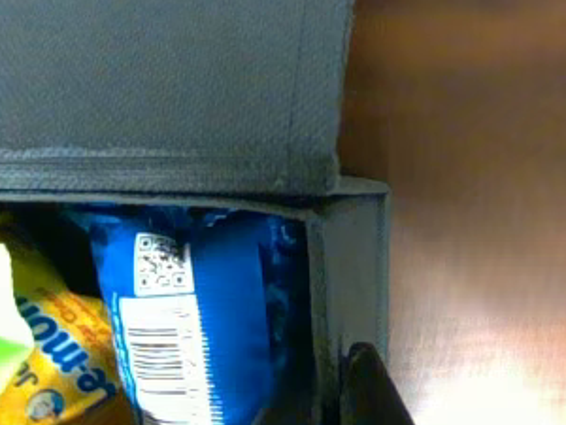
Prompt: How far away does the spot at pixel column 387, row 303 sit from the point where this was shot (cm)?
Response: 15.0 centimetres

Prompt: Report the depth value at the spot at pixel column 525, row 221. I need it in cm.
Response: 14.4 centimetres

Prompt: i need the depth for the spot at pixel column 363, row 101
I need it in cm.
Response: 15.2 centimetres

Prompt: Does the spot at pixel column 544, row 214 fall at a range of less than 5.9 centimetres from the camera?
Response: no

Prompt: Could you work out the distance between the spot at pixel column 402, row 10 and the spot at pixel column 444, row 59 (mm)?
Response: 16 millimetres

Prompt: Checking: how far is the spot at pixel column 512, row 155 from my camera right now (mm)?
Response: 144 millimetres

